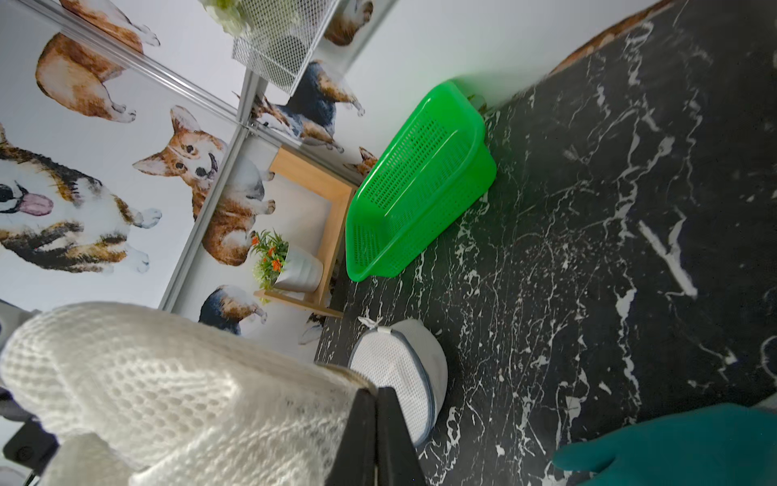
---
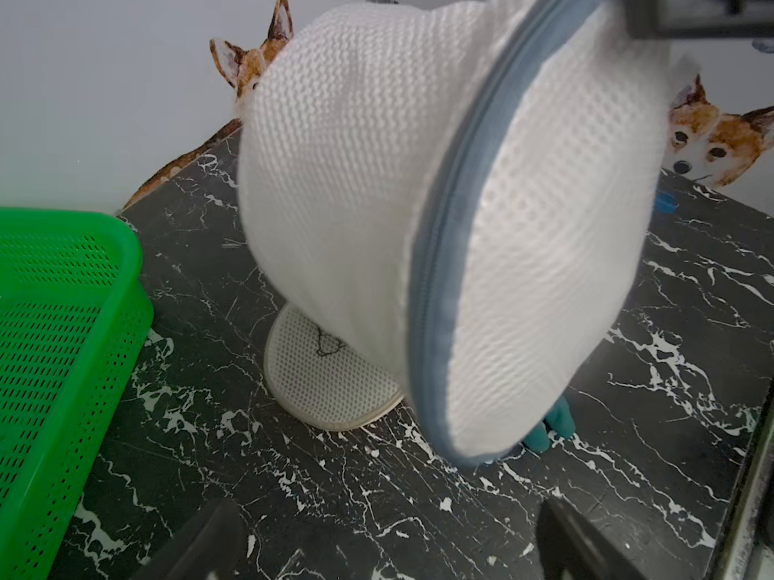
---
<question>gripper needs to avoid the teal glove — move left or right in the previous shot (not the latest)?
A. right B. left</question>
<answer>B</answer>
